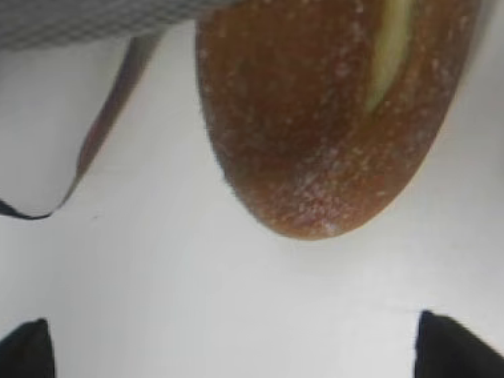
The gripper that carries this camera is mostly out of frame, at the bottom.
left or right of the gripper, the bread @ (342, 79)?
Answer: Right
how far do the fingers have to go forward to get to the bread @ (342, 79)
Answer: 36mm
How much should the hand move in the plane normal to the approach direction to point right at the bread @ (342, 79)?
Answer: 24mm right, 45mm up
